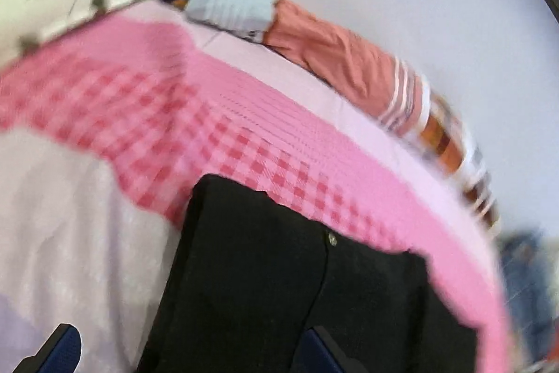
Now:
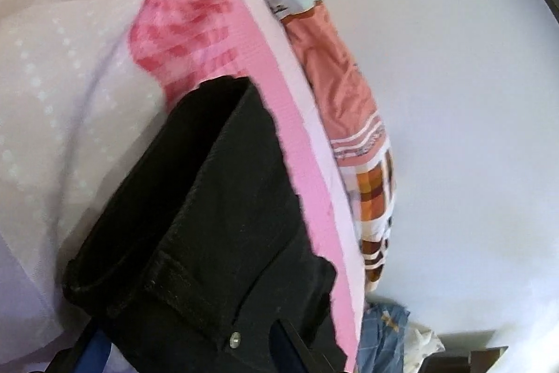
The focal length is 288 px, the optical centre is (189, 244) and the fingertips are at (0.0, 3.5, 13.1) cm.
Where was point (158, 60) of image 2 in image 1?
[151, 193]
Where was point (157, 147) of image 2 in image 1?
[175, 266]
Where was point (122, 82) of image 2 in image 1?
[133, 229]
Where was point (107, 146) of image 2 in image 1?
[140, 283]
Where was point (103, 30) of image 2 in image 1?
[101, 200]
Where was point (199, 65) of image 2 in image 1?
[187, 170]
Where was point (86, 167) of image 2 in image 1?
[132, 306]
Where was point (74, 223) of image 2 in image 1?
[137, 344]
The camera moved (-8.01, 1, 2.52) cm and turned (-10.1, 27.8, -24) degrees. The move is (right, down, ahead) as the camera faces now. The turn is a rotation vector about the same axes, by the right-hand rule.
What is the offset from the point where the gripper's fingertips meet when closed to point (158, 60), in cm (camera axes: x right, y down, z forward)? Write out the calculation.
Match in image 1: (151, 193)
Lens distortion: large, but it mostly cancels out here
With the camera's turn undone = (151, 193) rotated by (10.1, -27.8, 24) degrees = (28, 75)
Disparity in x = 28 - 158 = -130 px
Pixels from centre = 28 - 189 = -161 px
Depth = (focal length * move right - pixels from centre * move ahead) / disparity = (288 * (-8.01) - (-161) * 2.52) / (-130) = (-2306.88 - (-405.72)) / (-130) = -1901.16 / (-130) = 14.6 cm
Right of the camera: about -1.9 cm
Down from the camera: about -11.0 cm
Offset = (right, down, depth) - fingertips = (-1.9, -11.0, 14.6) - (0.0, 3.5, 13.1) = (-1.9, -14.5, 1.5) cm
Between the fingers? no
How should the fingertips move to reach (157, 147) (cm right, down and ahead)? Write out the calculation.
Match in image 1: (175, 266)
Lens distortion: small
With the camera's turn undone = (175, 266) rotated by (10.1, -27.8, 24) degrees = (25, 173)
Disparity in x = 25 - 157 = -132 px
Pixels from centre = 25 - 189 = -164 px
Depth = (focal length * move right - pixels from centre * move ahead) / disparity = (288 * (-8.01) - (-164) * 2.52) / (-132) = (-2306.88 - (-413.28)) / (-132) = -1893.6 / (-132) = 14.3 cm
Right of the camera: about -1.7 cm
Down from the camera: about -5.1 cm
Offset = (right, down, depth) - fingertips = (-1.7, -5.1, 14.3) - (0.0, 3.5, 13.1) = (-1.7, -8.6, 1.2) cm
Between the fingers? no
